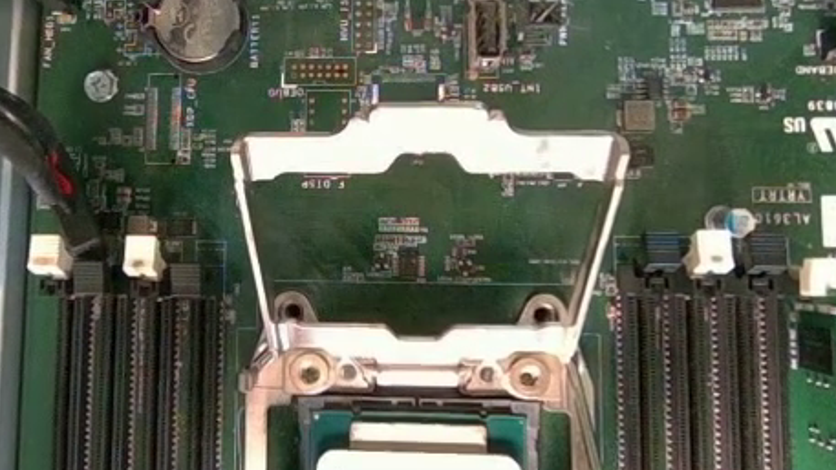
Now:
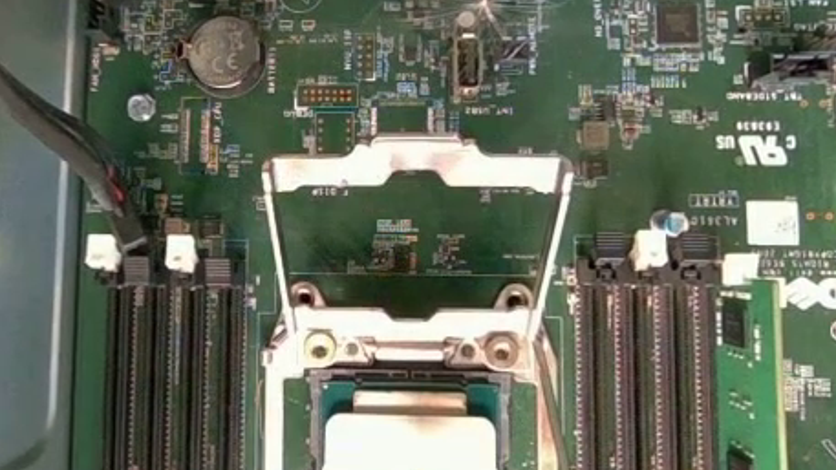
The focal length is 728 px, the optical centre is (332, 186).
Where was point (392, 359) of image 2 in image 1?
[396, 384]
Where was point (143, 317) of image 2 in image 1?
[101, 333]
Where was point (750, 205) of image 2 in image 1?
[826, 201]
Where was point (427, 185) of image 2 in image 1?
[439, 173]
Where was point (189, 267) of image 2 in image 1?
[152, 274]
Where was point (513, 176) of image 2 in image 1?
[547, 159]
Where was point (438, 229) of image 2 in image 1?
[451, 228]
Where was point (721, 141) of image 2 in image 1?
[790, 124]
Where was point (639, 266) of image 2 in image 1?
[697, 273]
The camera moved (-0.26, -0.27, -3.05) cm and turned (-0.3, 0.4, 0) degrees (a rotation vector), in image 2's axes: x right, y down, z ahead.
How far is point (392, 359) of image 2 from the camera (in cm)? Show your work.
In image 1: (396, 384)
Lens distortion: small
Without the rotation = (396, 384) rotated by (0.3, -0.4, 0) degrees = (391, 380)
Shift in y = 380 - 359 = 21 px
Pixels from centre = 380 - 186 = 194 px
Depth = (focal length * move down - pixels from centre * move ahead) / shift = (728 * (-0.27) - 194 * (-3.05)) / 21 = (-196.56 - (-591.7)) / 21 = 395.14 / 21 = 18.8 cm
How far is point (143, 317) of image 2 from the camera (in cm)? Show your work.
In image 1: (101, 333)
Lens distortion: small
Without the rotation = (101, 333) rotated by (0.3, -0.4, 0) degrees = (96, 329)
Shift in x = 96 - 143 = -47 px
Pixels from centre = 96 - 332 = -236 px
Depth = (focal length * move right - pixels from centre * move ahead) / shift = (728 * (-0.26) - (-236) * (-3.05)) / (-47) = (-189.28 - 719.8) / (-47) = -909.08 / (-47) = 19.3 cm
